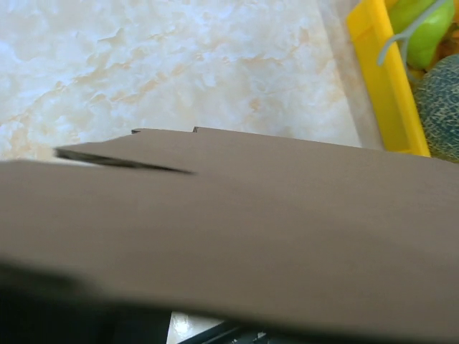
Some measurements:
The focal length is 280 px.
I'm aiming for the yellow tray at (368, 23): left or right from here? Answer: Right.
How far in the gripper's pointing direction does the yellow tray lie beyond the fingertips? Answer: 25.1 centimetres.
